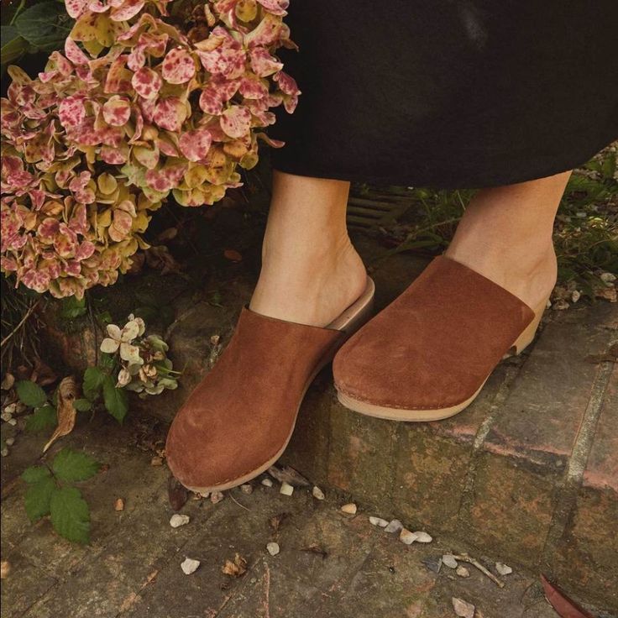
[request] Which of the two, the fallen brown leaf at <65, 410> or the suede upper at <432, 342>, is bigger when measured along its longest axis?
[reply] suede upper
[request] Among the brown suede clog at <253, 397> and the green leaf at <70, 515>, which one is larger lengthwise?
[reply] brown suede clog
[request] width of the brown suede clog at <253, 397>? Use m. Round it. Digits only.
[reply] 0.08
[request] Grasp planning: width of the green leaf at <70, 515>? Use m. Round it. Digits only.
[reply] 0.03
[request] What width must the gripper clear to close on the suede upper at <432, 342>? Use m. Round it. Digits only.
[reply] 0.10
